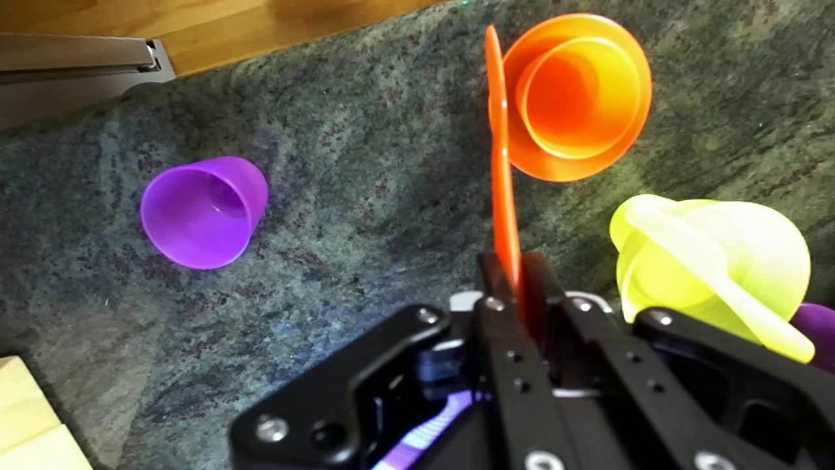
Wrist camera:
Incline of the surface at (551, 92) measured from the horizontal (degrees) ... 1
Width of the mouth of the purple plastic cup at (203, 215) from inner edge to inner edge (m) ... 0.071
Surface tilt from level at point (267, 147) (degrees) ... 0
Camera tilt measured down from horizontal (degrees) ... 69
